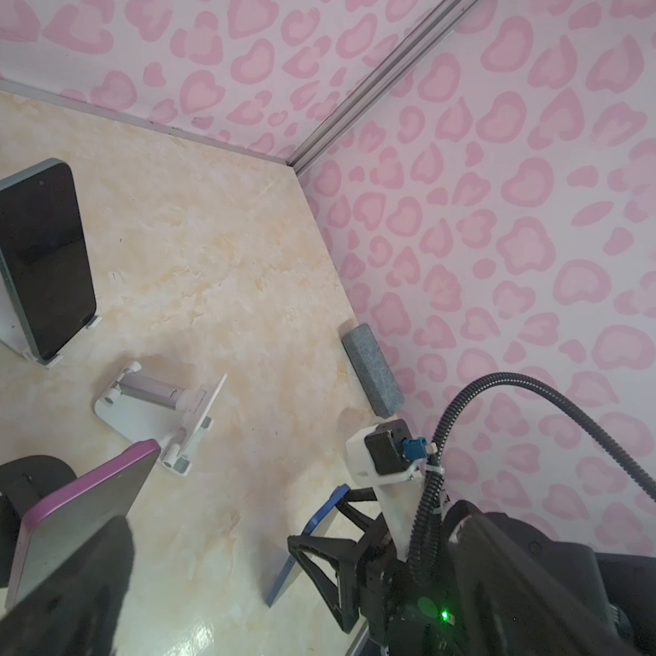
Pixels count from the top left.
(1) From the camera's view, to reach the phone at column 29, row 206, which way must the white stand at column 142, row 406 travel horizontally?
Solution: Left
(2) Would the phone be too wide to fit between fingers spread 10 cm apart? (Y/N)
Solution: N
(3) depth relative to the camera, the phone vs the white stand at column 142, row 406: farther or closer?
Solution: Closer
